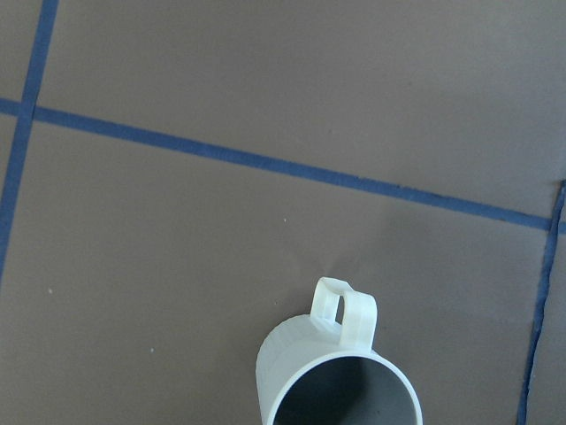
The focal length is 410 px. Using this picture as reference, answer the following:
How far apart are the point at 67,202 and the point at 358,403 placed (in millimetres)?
239

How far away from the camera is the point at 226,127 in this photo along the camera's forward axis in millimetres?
292

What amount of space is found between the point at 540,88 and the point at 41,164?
376 mm

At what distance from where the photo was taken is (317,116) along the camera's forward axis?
30.1 centimetres

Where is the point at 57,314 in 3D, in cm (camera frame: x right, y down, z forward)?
(-15.2, 6.7, 27.6)

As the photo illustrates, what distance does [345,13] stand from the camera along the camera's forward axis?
11.91 inches

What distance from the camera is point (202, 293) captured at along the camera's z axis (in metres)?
0.289

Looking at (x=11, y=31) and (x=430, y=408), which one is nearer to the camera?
(x=11, y=31)

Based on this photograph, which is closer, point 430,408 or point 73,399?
point 73,399

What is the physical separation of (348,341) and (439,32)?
24.2 centimetres

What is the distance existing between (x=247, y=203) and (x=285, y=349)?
0.104 m

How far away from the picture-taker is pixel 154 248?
0.285 meters

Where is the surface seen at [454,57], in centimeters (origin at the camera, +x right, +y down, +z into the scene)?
(13.1, -12.1, 31.5)

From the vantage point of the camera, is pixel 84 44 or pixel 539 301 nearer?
pixel 84 44

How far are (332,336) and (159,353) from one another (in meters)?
0.126

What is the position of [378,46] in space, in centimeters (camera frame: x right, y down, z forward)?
(7.1, -12.5, 30.7)

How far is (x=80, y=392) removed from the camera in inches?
10.94

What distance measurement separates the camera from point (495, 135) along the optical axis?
32.0 cm

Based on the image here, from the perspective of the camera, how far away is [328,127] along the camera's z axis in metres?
0.302

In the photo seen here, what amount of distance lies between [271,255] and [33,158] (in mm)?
174

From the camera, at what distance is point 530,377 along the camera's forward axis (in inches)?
12.65
